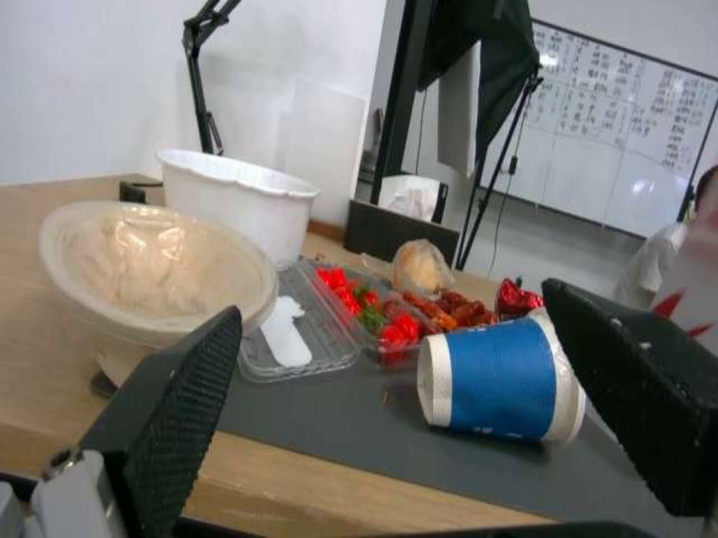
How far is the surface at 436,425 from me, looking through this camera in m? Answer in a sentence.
Judging by eye, the surface at 436,425 is 0.288 m from the camera.
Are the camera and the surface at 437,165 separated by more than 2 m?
Yes.
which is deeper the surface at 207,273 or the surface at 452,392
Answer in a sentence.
Between the surface at 207,273 and the surface at 452,392, the more distant from the lens is the surface at 207,273.
